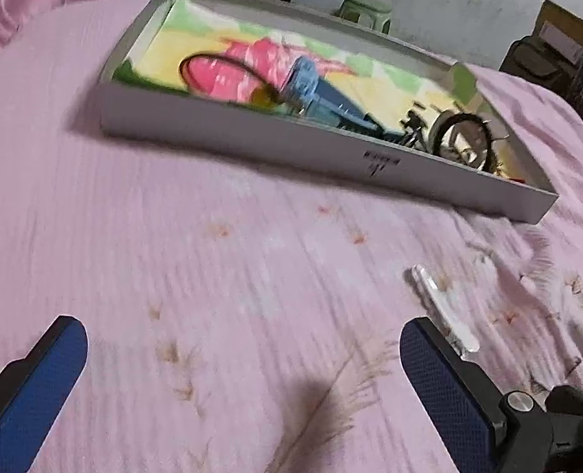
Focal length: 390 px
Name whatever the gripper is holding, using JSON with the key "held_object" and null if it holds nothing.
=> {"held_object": null}
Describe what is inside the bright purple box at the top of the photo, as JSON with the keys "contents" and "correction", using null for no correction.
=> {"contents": "a jumble of items, including something blue and some black curved pieces", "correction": "the box is grey, not bright purple"}
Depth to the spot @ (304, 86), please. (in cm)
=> 21.6 centimeters.
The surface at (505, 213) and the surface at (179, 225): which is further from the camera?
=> The surface at (505, 213).
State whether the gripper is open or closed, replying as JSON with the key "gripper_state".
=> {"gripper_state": "open"}
